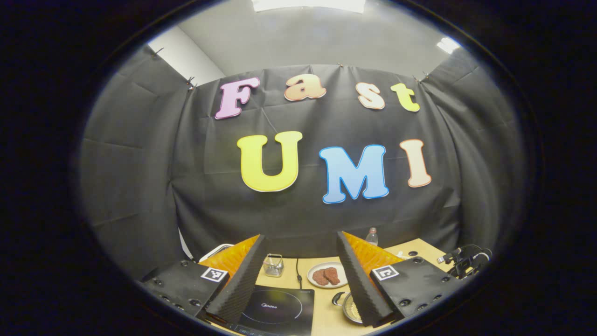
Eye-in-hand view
depth from camera for the spot at pixel (234, 87)
(Unit: inches) Return JSON. Answer: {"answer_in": 32.8}
What's the length of the vector from the spot at pixel (234, 87) to the spot at pixel (187, 145), in inches? Return JSON. Answer: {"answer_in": 22.1}
Tell me the distance between the camera and the spot at pixel (214, 158). (Unit: inches) Return JSON. Answer: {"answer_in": 30.1}
Please compute the straight-line distance between the spot at pixel (389, 113) and the spot at pixel (214, 158). (Unit: inches) Return JSON. Answer: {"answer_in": 43.4}
What's the camera depth reading for the spot at pixel (389, 113), in inches? Return JSON. Answer: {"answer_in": 29.3}
